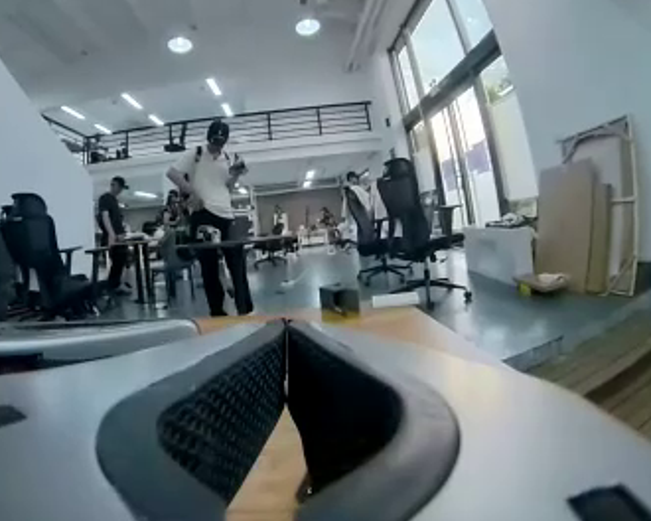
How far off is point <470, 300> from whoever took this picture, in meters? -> 2.371m
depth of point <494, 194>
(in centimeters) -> 362.8cm
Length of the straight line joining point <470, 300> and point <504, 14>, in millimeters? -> 2781mm
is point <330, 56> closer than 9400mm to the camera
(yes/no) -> yes
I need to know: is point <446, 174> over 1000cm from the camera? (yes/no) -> no
